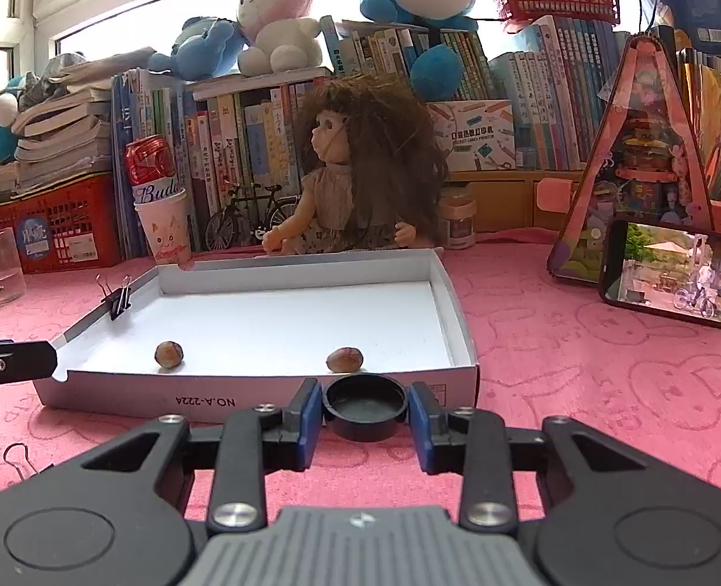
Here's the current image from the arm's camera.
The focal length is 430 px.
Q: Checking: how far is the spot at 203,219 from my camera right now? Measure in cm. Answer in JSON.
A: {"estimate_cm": 62.7}
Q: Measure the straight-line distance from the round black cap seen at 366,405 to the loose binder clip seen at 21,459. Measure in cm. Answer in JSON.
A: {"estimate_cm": 23.1}
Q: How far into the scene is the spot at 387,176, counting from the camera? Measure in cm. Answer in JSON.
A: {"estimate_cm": 45.7}
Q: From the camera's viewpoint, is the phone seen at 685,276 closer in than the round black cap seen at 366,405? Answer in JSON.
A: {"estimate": false}
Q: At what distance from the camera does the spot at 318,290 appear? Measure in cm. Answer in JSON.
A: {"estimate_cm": 43.2}
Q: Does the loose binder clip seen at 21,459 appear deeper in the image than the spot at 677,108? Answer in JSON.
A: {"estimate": false}
